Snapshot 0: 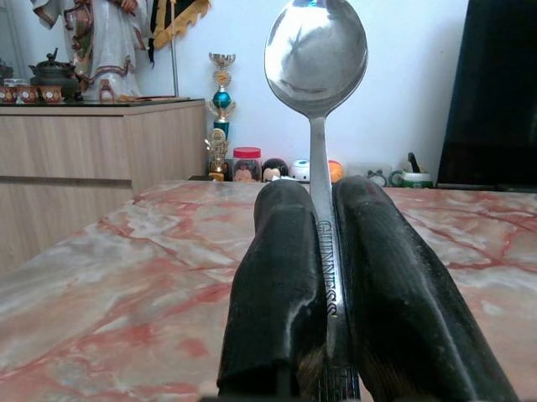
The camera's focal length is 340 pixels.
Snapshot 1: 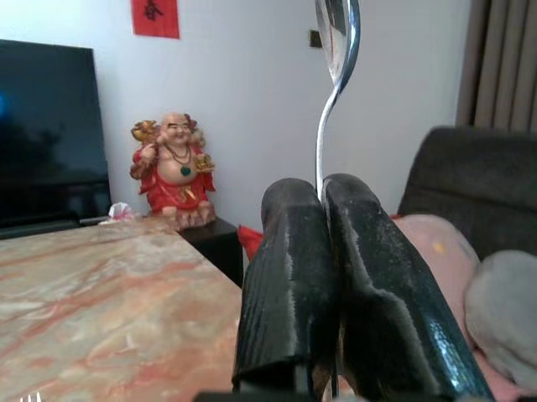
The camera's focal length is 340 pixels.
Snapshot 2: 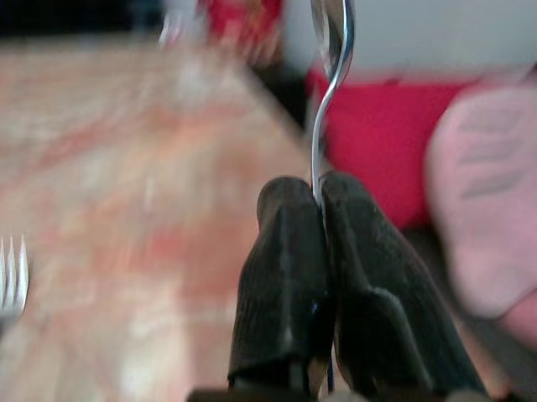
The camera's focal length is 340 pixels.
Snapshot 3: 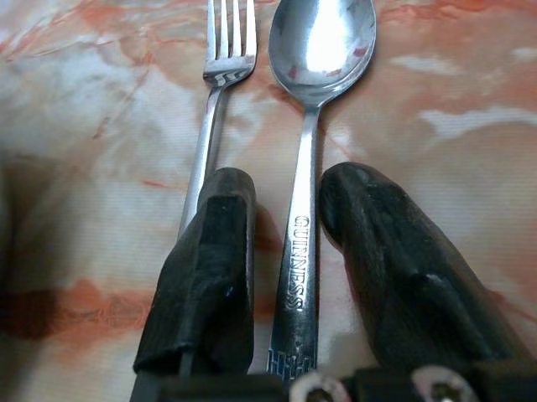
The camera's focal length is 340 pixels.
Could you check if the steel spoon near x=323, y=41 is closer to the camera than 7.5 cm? no
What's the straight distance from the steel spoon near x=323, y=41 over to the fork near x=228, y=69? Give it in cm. approx. 4.2 cm
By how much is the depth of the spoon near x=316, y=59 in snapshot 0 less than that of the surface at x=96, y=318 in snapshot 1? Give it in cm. 32.5 cm
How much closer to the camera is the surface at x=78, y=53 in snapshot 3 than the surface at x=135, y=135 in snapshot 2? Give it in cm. 22.6 cm
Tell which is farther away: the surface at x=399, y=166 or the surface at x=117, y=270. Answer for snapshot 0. the surface at x=399, y=166
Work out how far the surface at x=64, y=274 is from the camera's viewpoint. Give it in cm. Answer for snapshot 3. approx. 11.8 cm
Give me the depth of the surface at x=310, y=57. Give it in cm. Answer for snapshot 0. approx. 12.6 cm
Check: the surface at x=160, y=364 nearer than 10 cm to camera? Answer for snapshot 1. no
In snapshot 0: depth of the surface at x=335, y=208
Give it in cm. approx. 8.7 cm
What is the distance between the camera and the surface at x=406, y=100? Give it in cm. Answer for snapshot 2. approx. 80.3 cm
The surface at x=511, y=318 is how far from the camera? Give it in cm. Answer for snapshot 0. approx. 32.0 cm
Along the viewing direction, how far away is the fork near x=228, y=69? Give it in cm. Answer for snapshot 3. approx. 14.2 cm
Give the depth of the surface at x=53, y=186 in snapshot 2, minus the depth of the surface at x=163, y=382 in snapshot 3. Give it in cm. 27.7 cm
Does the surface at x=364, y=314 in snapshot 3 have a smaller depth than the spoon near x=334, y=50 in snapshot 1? yes
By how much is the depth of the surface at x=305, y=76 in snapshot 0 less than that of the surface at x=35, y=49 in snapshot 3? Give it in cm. 8.7 cm
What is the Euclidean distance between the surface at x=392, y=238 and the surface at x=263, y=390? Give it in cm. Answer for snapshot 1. approx. 3.6 cm
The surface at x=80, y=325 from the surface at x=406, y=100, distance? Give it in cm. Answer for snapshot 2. approx. 81.1 cm
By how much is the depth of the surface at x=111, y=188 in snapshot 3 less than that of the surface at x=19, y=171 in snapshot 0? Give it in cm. 71.2 cm
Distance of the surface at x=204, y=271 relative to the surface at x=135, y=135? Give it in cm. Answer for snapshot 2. approx. 25.1 cm
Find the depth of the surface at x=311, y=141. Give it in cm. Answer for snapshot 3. approx. 11.3 cm
